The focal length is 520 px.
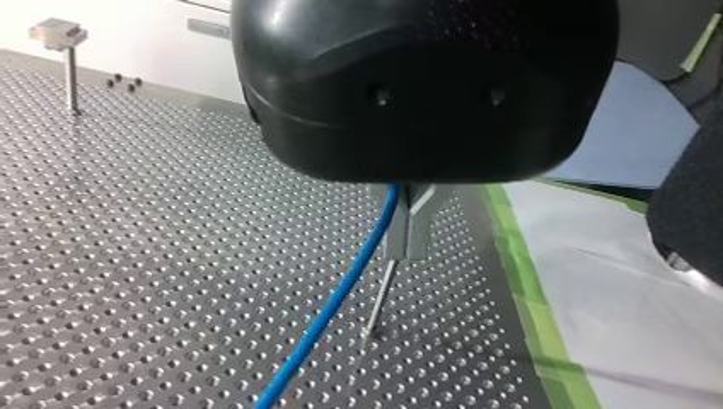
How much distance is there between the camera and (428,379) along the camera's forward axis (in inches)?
16.79

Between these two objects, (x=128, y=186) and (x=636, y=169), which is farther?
(x=636, y=169)

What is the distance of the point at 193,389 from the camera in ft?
1.202

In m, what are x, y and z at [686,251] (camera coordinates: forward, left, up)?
(0.795, -0.487, -0.047)

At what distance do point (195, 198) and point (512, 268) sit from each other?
1.207 feet

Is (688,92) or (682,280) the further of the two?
(688,92)

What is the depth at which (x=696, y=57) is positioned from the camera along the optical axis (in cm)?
112.3

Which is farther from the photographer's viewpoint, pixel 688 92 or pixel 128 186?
pixel 688 92

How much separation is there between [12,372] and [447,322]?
34.5 cm

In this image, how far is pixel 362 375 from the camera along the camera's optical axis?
413 mm

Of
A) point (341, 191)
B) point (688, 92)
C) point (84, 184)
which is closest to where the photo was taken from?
point (84, 184)

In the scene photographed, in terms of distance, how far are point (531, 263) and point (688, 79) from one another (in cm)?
81.2

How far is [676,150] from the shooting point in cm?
100.0

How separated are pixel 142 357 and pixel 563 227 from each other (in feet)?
1.914

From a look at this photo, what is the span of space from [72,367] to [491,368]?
1.076ft

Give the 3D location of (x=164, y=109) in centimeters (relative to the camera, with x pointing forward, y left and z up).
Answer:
(73.1, 28.5, 15.6)

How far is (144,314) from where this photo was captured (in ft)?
1.346

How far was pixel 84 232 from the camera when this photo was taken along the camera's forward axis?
0.473m

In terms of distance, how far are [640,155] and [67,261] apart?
94.8 cm

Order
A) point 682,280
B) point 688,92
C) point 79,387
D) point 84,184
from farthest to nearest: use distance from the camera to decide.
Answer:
point 688,92, point 682,280, point 84,184, point 79,387

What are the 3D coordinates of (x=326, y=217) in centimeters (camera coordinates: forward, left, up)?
(59.9, 4.7, 0.4)

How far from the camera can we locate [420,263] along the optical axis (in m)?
0.567

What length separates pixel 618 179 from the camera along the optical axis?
0.917 metres
